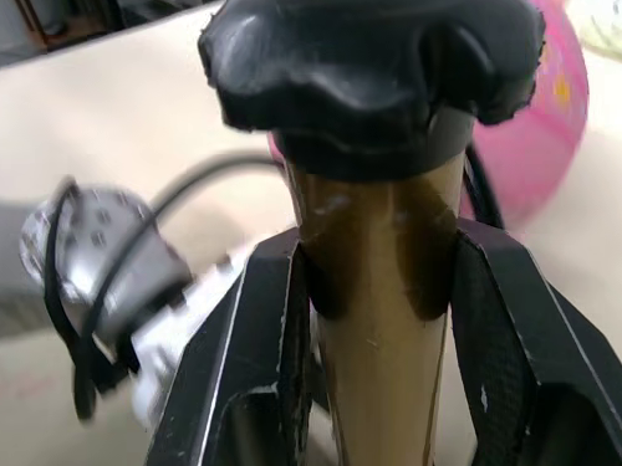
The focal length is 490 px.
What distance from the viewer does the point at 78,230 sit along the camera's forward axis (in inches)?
8.66

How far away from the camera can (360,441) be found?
4.52 inches

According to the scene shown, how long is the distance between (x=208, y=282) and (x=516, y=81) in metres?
0.157

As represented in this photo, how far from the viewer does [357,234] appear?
7.4 centimetres

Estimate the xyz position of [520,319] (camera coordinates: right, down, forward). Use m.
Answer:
(0.027, 0.011, 0.063)

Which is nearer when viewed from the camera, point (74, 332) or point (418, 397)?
point (418, 397)

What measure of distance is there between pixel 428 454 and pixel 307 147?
0.096 meters

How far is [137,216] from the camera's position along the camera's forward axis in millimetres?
234

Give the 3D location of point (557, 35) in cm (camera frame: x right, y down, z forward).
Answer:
(10.8, -8.6, 20.2)

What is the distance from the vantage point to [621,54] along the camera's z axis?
0.445 m

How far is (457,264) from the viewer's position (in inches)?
3.35

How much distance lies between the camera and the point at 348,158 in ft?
0.210

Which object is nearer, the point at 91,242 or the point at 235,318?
the point at 235,318

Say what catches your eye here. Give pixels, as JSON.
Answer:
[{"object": "knob", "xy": [370, 40]}]

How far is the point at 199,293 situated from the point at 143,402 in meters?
0.045

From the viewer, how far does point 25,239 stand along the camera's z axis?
0.217 meters

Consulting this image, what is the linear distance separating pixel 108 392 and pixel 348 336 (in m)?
0.154

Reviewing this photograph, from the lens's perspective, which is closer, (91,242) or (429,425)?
(429,425)
